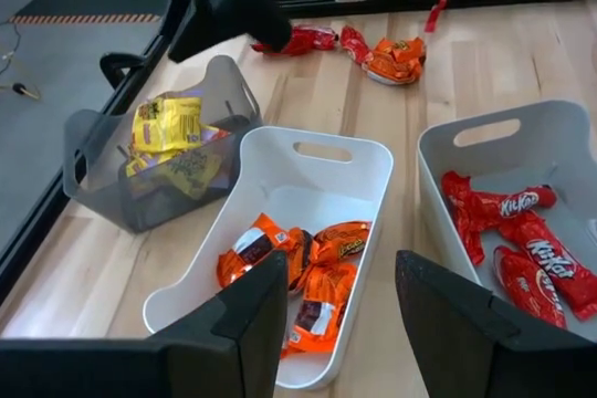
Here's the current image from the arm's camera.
If you covered the half of the photo that does show the red candy wrapper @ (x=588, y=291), which half would stay visible, right or left?
Left.
The red candy wrapper gets reached by a sideways scan starting at the image centre if the scan goes which way, right or left?
Right.
